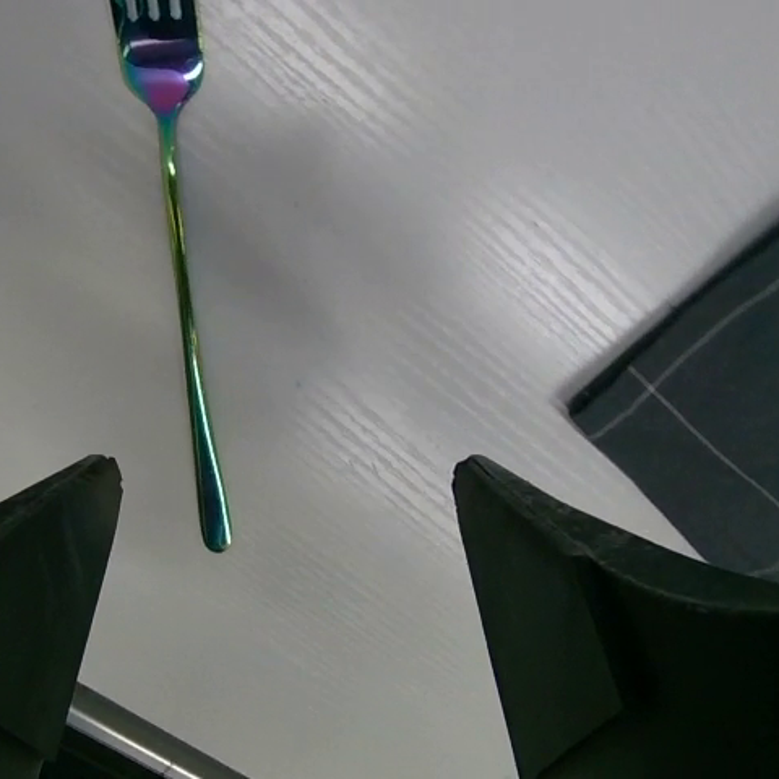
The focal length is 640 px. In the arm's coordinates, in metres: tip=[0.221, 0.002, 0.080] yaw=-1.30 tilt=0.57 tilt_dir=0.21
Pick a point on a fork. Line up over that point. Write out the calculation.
Fork: at (156, 31)
Going straight down, the gripper lands at: (285, 382)
Offset right in the picture ≈ -0.033 m
Offset up in the picture ≈ 0.104 m
Picture right, in the arm's axes = (cos(yaw), sin(yaw)) = (cos(-1.30), sin(-1.30)) = (0.267, -0.964)
Picture up, in the arm's axes = (-sin(yaw), cos(yaw)) = (0.964, 0.267)
Move = offset right * picture right + offset up * picture up = -0.033 * (0.267, -0.964) + 0.104 * (0.964, 0.267) = (0.091, 0.060) m
Target = tip + move = (0.221, 0.002) + (0.091, 0.060) = (0.312, 0.062) m
Length of the move = sqrt(0.091^2 + 0.060^2) = 0.109 m
Lined up already (within 0.02 m)? 0.109 >= 0.02, so no
